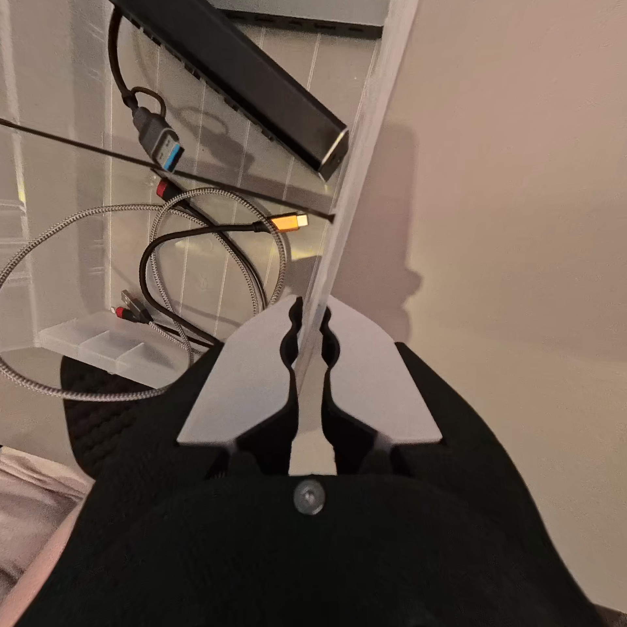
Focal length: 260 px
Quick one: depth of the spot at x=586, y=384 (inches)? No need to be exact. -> Maybe 7 in.
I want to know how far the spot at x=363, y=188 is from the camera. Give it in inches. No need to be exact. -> I'd estimate 7 in.
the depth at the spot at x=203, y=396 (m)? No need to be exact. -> It's 0.08 m away.
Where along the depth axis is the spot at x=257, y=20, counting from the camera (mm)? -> I'd estimate 154 mm.
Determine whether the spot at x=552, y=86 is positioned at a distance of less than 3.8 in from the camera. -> No.
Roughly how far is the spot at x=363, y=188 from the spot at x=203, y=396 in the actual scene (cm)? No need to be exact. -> 16 cm
